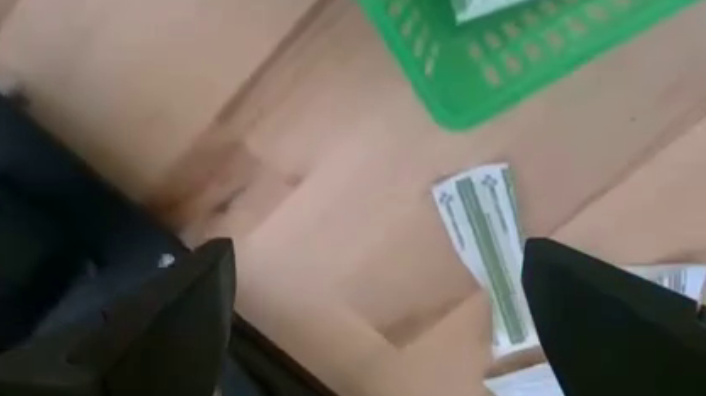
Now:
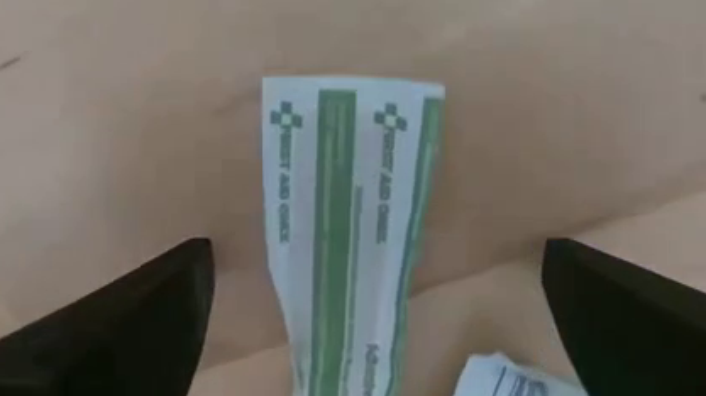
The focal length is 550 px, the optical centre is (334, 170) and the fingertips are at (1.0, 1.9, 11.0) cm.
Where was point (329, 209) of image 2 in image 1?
[477, 226]
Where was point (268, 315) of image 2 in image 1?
[467, 279]
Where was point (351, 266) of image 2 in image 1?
[497, 246]
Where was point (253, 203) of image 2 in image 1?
[444, 236]
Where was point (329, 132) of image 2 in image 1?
[465, 197]
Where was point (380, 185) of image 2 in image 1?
[495, 209]
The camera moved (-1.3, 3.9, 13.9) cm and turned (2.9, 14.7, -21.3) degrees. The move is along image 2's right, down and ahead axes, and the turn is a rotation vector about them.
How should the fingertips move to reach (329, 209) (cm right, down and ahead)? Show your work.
Match in image 1: (477, 226)
Lens distortion: small
Without the rotation = (477, 226) rotated by (-2.9, -14.7, 21.3) degrees = (302, 274)
Shift in y = 274 - 209 = 65 px
Pixels from centre = 274 - 170 = 104 px
Depth = (focal length * move down - pixels from centre * move ahead) / shift = (550 * 3.9 - 104 * 13.9) / 65 = (2145 - 1445.6) / 65 = 699.4 / 65 = 10.8 cm
Right of the camera = (x - centre x) * depth / focal length = (329 - 334) * 10.8 / 550 = -0.1 cm
Down from the camera = (y - centre y) * depth / focal length = (209 - 170) * 10.8 / 550 = 0.8 cm
From the fingertips = (right, down, depth) - fingertips = (-0.1, 0.8, 10.8) - (1.0, 1.9, 11.0) = (-1.1, -1.1, -0.2) cm
Between the fingers? maybe
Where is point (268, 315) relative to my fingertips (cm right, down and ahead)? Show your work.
Match in image 1: (467, 279)
Lens distortion: small
Without the rotation = (467, 279) rotated by (-2.9, -14.7, 21.3) degrees = (274, 320)
Shift in x = 274 - 268 = 6 px, too small to triangulate
Depth by eye ≈ 11.8 cm
Right of the camera = (x - centre x) * depth / focal length = (268 - 334) * 11.8 / 550 = -1.4 cm
Down from the camera = (y - centre y) * depth / focal length = (315 - 170) * 11.8 / 550 = 3.1 cm
From the fingertips = (right, down, depth) - fingertips = (-1.4, 3.1, 11.8) - (1.0, 1.9, 11.0) = (-2.4, 1.2, 0.8) cm
Between the fingers? maybe
